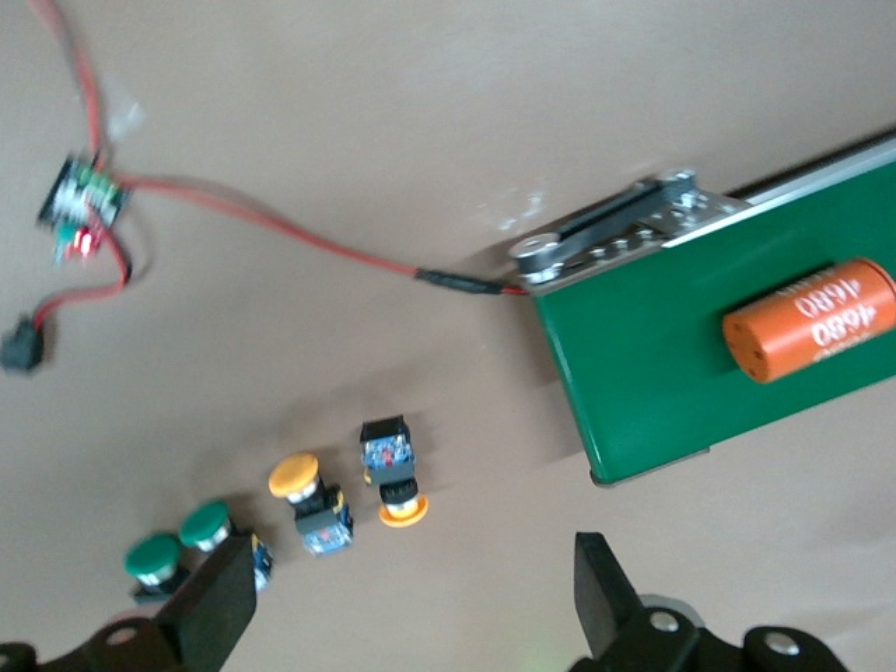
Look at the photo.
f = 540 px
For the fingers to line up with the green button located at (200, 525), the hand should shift one hundred eighty millimetres left.
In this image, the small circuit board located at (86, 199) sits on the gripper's left.
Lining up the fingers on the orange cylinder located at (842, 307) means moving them two hundred thirty-four millimetres right and sixty-nine millimetres up.
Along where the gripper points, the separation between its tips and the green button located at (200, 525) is two hundred thirty-four millimetres.
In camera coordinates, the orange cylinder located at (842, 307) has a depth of three hundred nine millimetres.
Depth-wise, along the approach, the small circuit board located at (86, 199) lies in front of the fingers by one hundred sixty-six millimetres.
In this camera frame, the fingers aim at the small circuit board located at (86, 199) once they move up.
